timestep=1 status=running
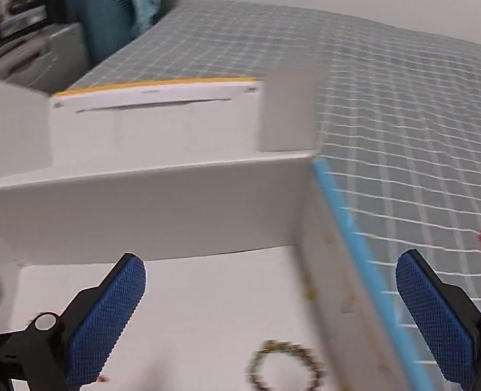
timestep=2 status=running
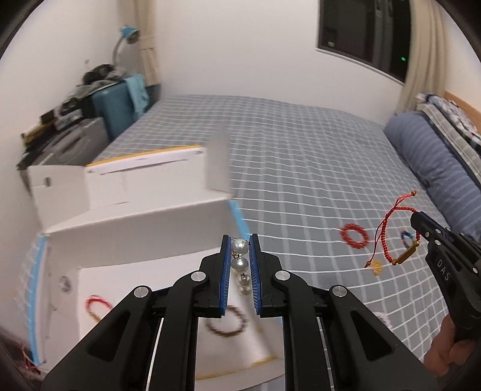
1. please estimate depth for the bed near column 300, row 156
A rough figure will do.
62 cm.
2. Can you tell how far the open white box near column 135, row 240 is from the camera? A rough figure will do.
25 cm.
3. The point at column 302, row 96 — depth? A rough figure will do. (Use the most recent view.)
96 cm.
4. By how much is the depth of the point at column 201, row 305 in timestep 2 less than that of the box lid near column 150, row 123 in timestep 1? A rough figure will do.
38 cm.
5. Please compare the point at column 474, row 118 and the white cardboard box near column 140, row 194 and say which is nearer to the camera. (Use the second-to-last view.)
The white cardboard box near column 140, row 194.
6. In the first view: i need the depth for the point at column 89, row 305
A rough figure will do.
8 cm.
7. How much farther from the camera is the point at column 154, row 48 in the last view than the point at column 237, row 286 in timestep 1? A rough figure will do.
46 cm.
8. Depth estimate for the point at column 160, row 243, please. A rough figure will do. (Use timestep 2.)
27 cm.
